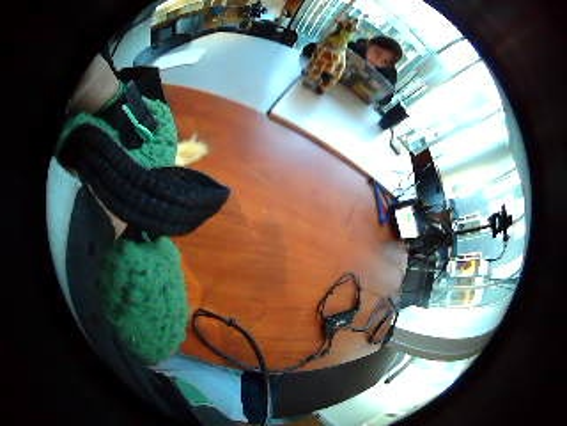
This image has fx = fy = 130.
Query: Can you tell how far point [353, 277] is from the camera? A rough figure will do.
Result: 0.30m
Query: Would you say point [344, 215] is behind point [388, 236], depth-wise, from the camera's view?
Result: no
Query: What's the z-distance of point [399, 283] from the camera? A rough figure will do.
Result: 0.37m
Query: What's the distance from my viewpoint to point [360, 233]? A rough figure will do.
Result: 0.34m
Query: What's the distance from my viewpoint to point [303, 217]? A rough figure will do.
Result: 0.29m
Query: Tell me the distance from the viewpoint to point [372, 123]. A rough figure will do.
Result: 0.50m
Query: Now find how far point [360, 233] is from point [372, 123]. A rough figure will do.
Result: 0.53m
